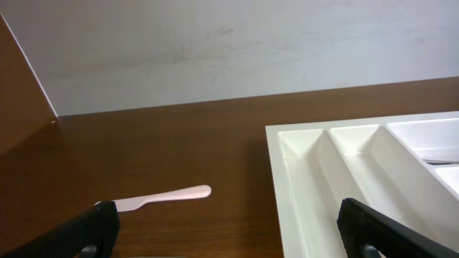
left or right of the jaws: the handle at pixel (196, 192)
Format: JSON -> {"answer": "left"}
Given the gripper's current pointing direction, how far ahead of the fingertips is the handle at pixel (196, 192)? Answer in inches. Format: JSON -> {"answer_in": 7.4}
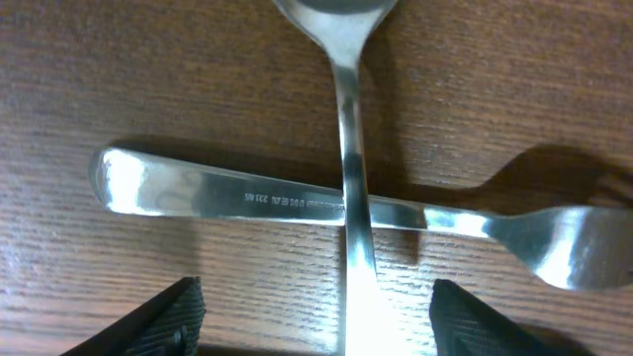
left or right of the jaws: the metal spoon at pixel (570, 241)
Format: JSON -> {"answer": "right"}
